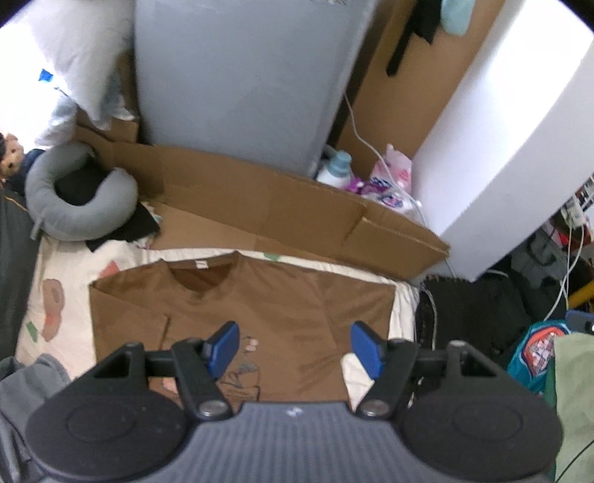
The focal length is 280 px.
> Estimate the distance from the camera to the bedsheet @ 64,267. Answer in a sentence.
The depth is 46.6 centimeters.
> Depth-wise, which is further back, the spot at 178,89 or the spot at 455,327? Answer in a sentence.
My answer is the spot at 455,327.
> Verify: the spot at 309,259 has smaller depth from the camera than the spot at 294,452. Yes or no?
No
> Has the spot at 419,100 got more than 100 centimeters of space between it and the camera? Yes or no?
No
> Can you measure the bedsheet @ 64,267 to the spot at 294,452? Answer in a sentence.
I'd say 66.9 centimeters.
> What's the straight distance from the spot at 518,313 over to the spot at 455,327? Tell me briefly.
Approximately 29.6 centimeters.
